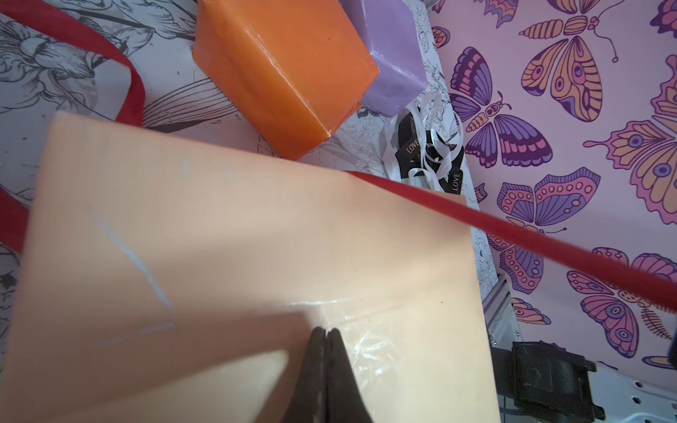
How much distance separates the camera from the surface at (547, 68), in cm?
51.5 centimeters or so.

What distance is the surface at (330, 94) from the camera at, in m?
It's 0.215 meters away.

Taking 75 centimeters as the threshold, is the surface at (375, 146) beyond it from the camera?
no

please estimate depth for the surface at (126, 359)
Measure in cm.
That's 6.2 centimeters.

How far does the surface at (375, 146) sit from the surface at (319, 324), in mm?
Around 322 millimeters.

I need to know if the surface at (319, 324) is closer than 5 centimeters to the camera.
no

